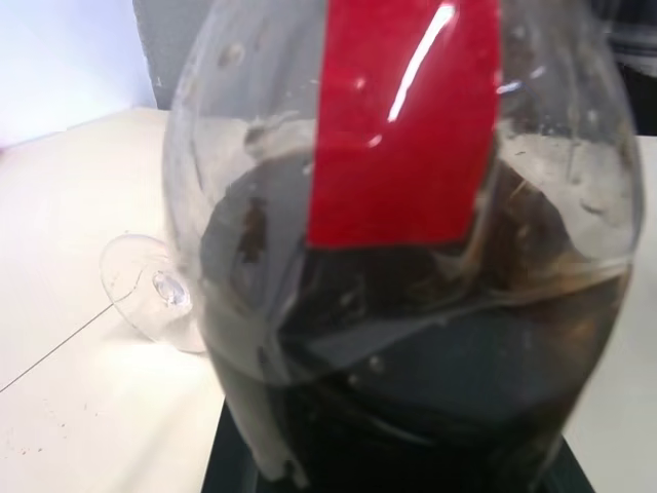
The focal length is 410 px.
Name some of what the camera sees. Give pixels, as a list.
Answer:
- wine glass [149, 289]
- red label strip [400, 114]
- dark drink [411, 390]

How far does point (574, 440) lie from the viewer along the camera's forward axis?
0.166m

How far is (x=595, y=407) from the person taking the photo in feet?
0.592

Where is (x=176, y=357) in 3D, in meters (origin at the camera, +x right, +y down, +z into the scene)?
(-0.081, 0.058, 0.216)

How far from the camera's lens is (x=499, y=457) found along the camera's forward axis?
0.075 meters

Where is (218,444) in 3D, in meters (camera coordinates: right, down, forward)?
(-0.019, 0.035, 0.071)

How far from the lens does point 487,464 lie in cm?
7.1

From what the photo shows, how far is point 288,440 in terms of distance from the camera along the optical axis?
92 mm

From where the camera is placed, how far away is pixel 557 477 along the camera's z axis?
0.222 feet

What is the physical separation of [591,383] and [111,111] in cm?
74.0

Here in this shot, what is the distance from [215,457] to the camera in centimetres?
6.9

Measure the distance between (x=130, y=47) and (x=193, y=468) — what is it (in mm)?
709

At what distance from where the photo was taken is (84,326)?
24.1cm
